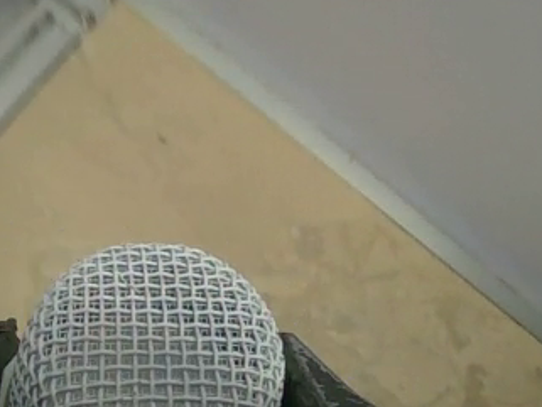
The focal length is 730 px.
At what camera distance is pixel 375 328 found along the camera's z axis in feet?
1.804

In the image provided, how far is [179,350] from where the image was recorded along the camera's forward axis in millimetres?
112

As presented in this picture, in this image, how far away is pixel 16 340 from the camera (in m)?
0.134

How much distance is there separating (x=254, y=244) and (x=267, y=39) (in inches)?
5.86

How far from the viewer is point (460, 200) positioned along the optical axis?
1.883 ft

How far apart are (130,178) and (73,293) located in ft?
1.255

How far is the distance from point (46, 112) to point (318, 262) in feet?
0.732

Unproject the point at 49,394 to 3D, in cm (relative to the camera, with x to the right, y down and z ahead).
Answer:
(-3.5, 3.0, 11.1)

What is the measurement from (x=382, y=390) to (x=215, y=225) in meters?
0.172

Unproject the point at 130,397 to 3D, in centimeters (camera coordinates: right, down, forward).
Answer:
(-2.2, 3.0, 10.8)

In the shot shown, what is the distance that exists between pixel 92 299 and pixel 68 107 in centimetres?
39.7

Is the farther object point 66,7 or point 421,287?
point 421,287

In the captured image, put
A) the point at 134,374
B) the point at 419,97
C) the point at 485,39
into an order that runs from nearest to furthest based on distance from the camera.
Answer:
the point at 134,374 < the point at 485,39 < the point at 419,97

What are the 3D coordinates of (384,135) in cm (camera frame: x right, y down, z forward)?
(8.2, -5.0, 55.9)

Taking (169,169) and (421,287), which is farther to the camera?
(421,287)

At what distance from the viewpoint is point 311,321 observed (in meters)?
0.527

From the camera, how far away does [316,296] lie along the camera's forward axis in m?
0.534

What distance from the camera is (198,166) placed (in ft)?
1.707

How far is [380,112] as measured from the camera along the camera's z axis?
54.0 centimetres

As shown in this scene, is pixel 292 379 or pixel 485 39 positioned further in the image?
pixel 485 39

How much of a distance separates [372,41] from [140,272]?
15.61 inches

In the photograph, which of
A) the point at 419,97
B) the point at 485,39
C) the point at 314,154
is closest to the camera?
the point at 485,39

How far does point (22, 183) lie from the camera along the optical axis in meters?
0.459
